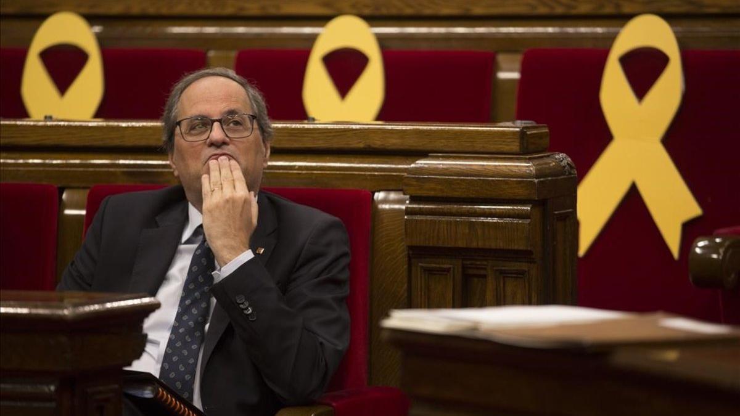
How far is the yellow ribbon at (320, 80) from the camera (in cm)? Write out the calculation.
Edge pixels: (343, 15), (343, 122)
Actual span: about 24.9 cm
Span in the image = 122 - 15 = 107 px
Focal length: about 5600 px
Distance = focal length * actual span / span in the image = 5600 * 24.9 / 107 = 1303.2 cm
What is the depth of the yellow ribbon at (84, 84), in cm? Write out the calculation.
Edge pixels: (62, 12), (62, 119)
Actual span: about 25.5 cm
Span in the image = 119 - 12 = 107 px
Distance = focal length * actual span / span in the image = 5600 * 25.5 / 107 = 1334.6 cm
